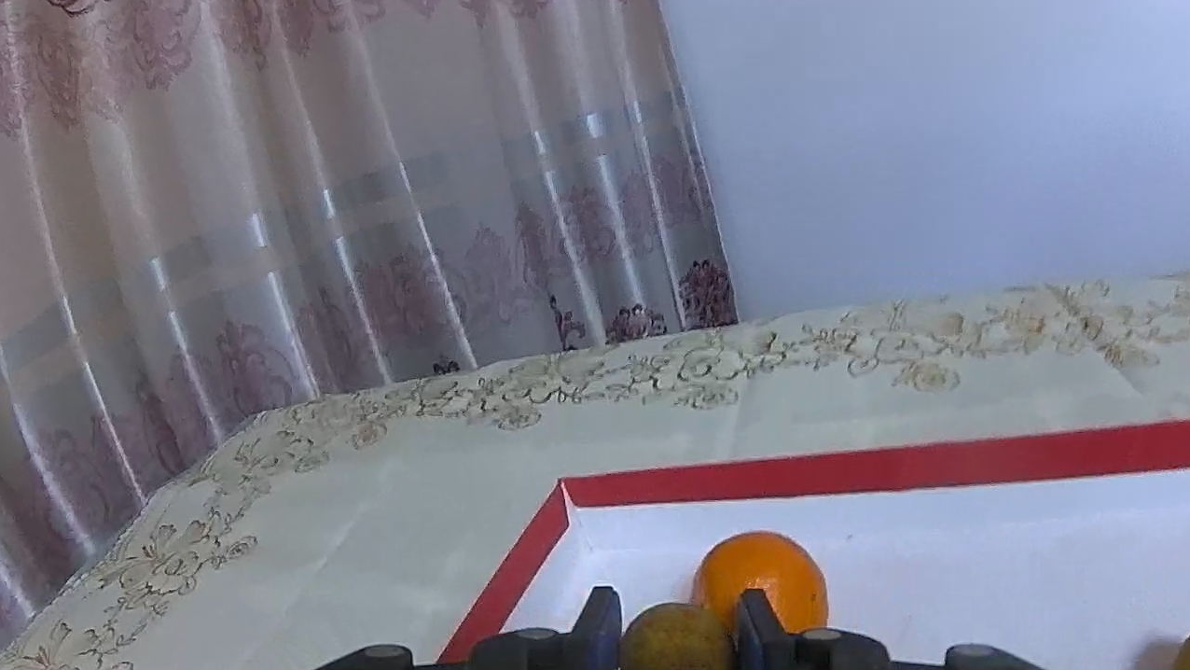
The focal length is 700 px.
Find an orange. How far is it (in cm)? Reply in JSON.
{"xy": [775, 565], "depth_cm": 18.7}
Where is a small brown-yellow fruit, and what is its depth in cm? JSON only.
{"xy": [677, 657], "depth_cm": 12.5}
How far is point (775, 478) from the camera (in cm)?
25.3
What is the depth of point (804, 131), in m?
0.987
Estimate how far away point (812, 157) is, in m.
1.003
